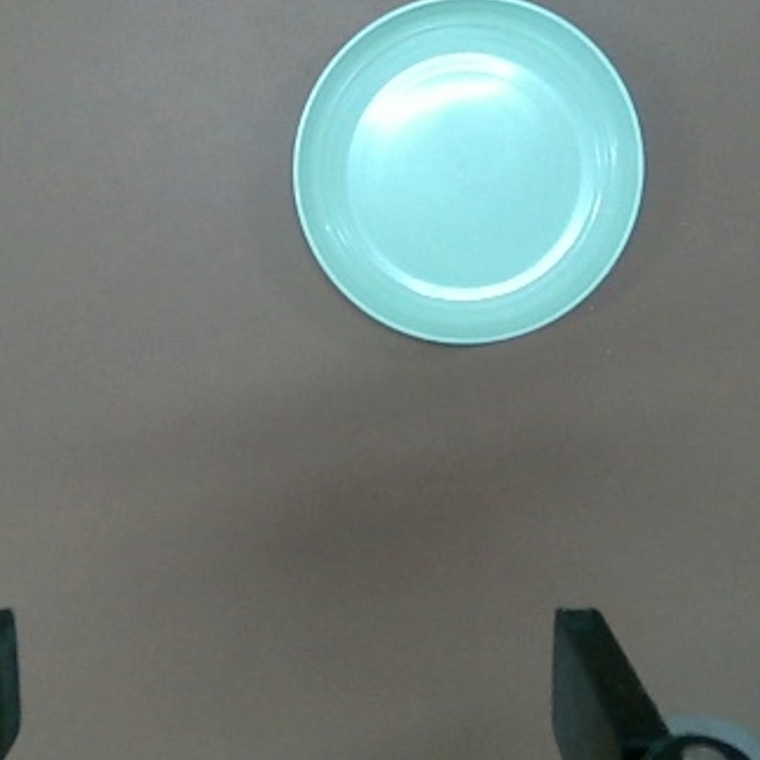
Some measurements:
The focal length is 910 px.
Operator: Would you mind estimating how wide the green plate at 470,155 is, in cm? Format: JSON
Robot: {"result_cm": 19.7}
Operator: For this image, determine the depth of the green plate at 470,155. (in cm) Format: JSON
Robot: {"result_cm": 53.1}
